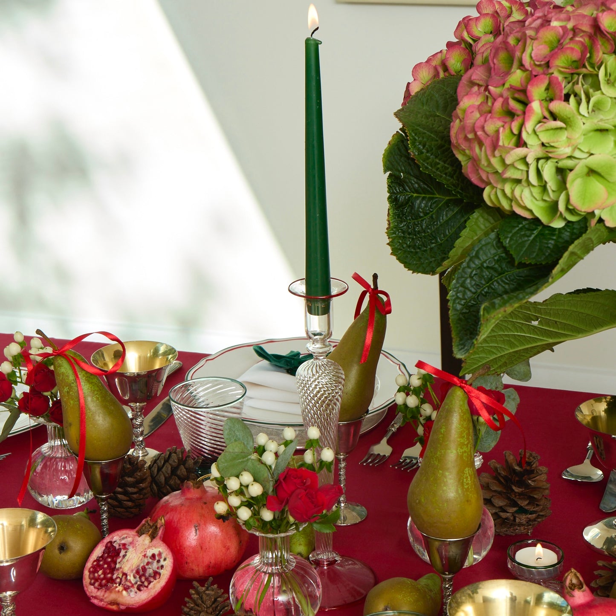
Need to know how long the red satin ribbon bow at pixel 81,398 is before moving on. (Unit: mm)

roughly 163 mm

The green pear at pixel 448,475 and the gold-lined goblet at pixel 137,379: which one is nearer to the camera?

the green pear

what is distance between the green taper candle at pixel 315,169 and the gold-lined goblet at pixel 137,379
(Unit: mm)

roughly 346 mm

